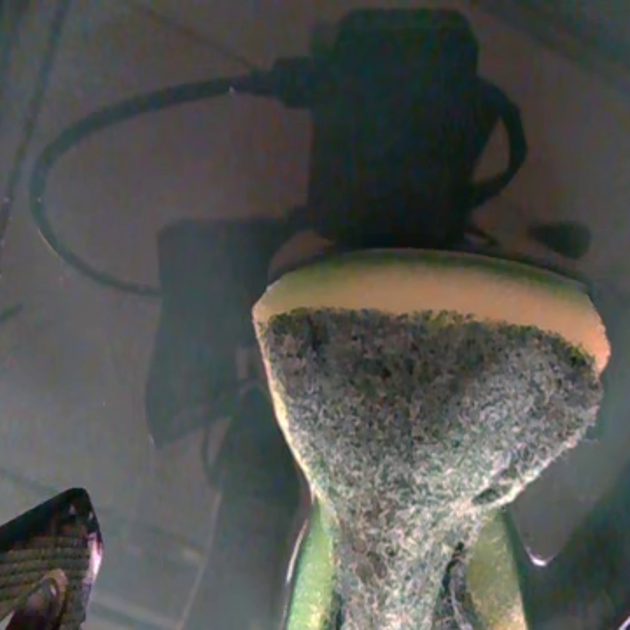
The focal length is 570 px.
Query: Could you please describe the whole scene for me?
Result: A close view shows a fan-shaped object with a rough, speckled grey face, a pale orange and green rim along its top, and green sections beside its lower part. Behind it is a smooth, dark grey surface with dark silhouettes of a boxy shape and looping cables. A dark, ridged, pointed tip shows in the lower left corner.
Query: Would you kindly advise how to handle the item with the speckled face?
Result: Grip it gently by its narrow part.
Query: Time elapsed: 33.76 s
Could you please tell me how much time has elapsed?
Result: 33.76 s
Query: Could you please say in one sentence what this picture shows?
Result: It shows a flared object with a textured grey face and a pale rim in front of a dark, smooth surface with shadowy shapes on it.
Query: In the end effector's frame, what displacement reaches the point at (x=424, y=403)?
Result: I'd say 0.3 inches to the right, 0.9 inches up and 0.1 inches back.
